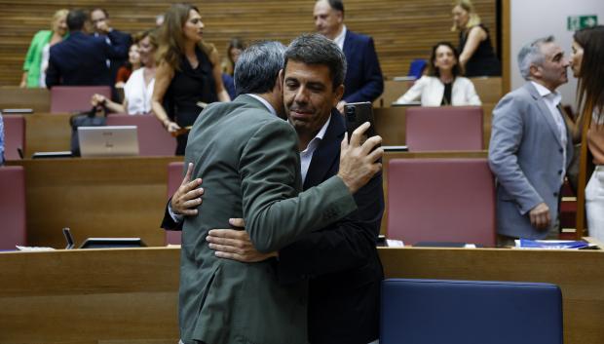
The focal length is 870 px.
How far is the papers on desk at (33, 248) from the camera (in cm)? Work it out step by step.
Opposite edges: (16, 248), (55, 250)
Real size ~ 11.7 cm
Size in the image = sqrt((55 - 16)**2 + (250 - 248)**2) = 39 px
Depth = focal length * real size / size in the image = 870 * 11.7 / 39 = 261.0 cm
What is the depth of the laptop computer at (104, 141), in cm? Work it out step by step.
Opposite edges: (78, 141), (138, 140)
Real size ~ 30.0 cm
Size in the image = sqrt((138 - 78)**2 + (141 - 140)**2) = 60 px
Depth = focal length * real size / size in the image = 870 * 30.0 / 60 = 435.0 cm
